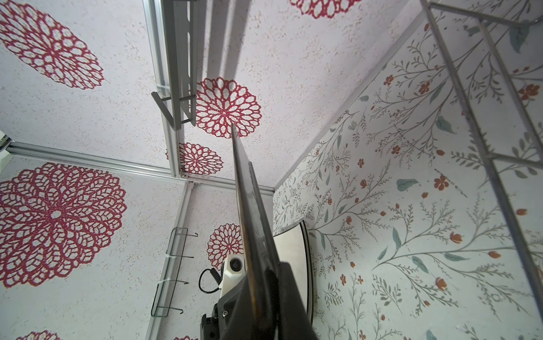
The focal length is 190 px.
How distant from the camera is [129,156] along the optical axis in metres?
0.712

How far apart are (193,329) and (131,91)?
68.2 cm

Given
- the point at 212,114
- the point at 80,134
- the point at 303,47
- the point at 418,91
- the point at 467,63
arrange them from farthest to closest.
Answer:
1. the point at 80,134
2. the point at 212,114
3. the point at 303,47
4. the point at 418,91
5. the point at 467,63

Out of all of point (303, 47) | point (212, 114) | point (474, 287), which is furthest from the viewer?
point (212, 114)

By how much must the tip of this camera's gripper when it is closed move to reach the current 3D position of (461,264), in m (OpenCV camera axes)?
(0.210, 0.050, 0.112)

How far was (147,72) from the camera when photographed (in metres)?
0.432

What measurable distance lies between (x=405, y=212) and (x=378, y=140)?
126mm

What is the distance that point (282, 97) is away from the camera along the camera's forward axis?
0.490m

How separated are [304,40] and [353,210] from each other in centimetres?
33.0

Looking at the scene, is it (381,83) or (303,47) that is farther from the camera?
(303,47)

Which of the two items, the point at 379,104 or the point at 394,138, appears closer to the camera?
the point at 394,138

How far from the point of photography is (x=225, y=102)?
1.656ft

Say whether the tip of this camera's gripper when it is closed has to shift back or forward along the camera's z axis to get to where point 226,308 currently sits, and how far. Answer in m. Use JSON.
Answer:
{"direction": "forward", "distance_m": 0.146}

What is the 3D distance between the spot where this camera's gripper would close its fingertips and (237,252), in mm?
723

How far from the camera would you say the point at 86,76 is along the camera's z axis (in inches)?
17.38

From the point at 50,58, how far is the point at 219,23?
38.1cm

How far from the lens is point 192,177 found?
0.801 metres

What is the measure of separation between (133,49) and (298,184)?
52.2 cm

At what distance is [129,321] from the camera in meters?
0.562

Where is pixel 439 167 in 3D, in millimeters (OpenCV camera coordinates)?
(217, 3, 243)

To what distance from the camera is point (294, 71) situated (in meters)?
0.435

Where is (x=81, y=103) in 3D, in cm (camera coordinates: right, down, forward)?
(-50.4, -15.6, 50.5)

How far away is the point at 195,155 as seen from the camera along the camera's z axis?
2.301 feet

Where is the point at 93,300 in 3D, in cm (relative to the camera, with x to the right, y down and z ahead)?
(-52.1, 37.2, 55.7)

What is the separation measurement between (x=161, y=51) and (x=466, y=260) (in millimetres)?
542

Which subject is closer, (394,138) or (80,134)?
(394,138)

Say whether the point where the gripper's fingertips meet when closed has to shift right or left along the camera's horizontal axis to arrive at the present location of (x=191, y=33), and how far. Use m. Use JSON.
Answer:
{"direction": "left", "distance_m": 0.114}
